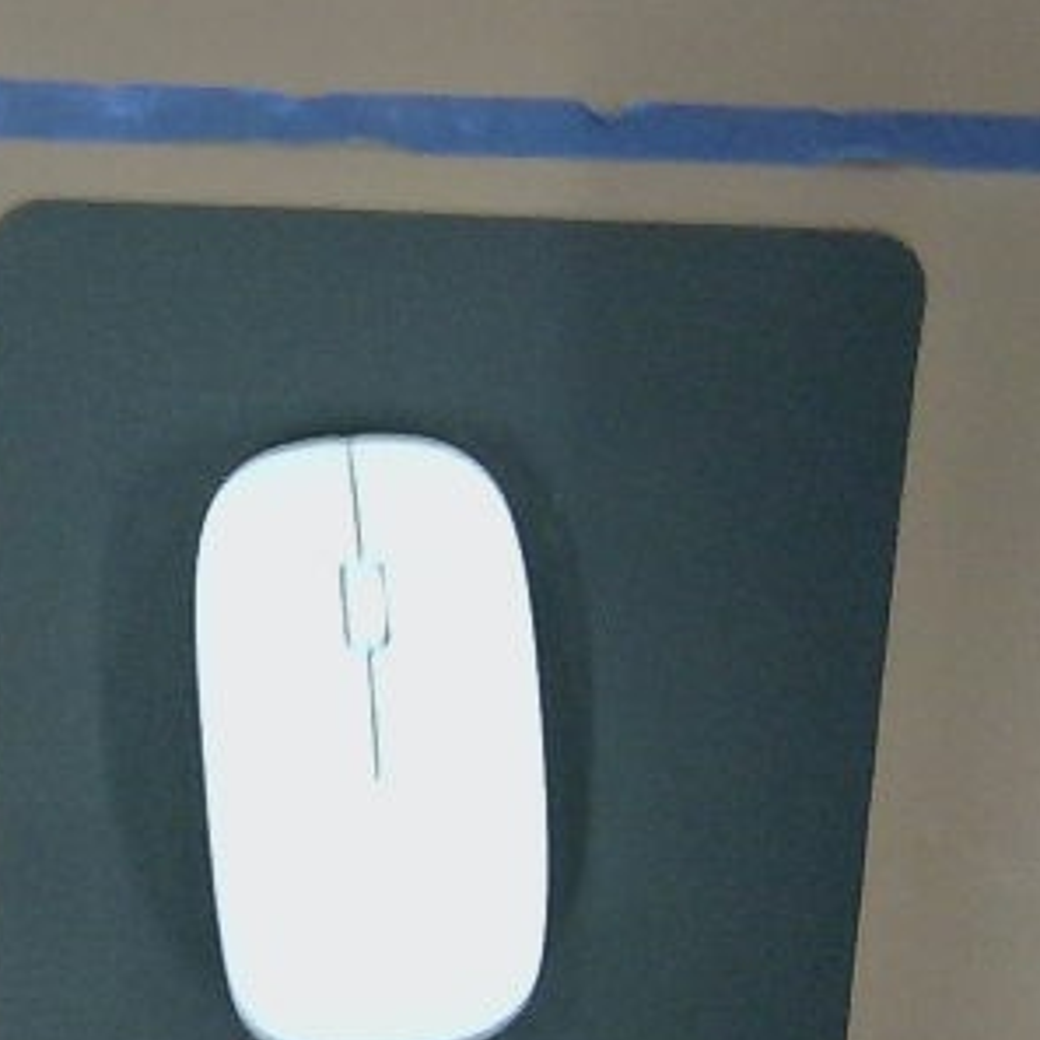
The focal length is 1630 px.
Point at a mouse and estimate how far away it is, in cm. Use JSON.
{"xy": [372, 754], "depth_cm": 27.3}
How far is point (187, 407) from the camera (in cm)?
28.5
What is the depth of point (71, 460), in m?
0.28
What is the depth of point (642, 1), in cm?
27.6
